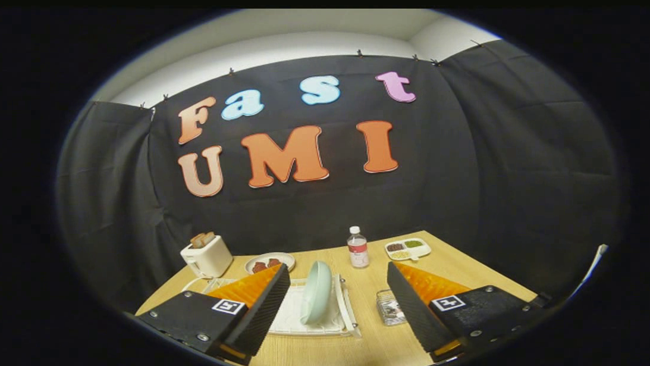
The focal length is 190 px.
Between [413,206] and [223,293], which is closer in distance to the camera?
[223,293]

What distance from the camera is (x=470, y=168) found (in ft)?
2.420

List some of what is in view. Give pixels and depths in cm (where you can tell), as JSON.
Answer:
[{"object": "desk", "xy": [481, 274], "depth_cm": 34.0}, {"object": "food plate", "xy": [270, 263]}, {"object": "dish rack", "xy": [302, 328], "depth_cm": 31.3}, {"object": "divided tray", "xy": [408, 249], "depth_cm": 60.3}]

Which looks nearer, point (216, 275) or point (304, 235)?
point (216, 275)

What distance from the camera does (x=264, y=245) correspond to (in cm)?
82.8

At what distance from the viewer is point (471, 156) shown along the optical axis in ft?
2.383

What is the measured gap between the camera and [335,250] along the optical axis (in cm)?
73.0

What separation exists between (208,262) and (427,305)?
70.0 centimetres

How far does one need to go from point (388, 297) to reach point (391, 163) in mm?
594

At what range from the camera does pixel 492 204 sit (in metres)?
0.655

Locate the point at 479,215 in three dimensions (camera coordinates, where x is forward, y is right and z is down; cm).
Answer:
(74.6, 78.2, 16.9)

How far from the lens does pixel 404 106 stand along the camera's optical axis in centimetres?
75.7

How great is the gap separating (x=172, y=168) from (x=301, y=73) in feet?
2.671

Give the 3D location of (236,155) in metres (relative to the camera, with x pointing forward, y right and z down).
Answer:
(0.782, -0.381, -0.145)

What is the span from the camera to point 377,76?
740mm

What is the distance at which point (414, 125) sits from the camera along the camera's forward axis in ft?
2.510

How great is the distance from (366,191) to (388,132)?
0.303 metres

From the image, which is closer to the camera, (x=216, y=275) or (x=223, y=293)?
(x=223, y=293)
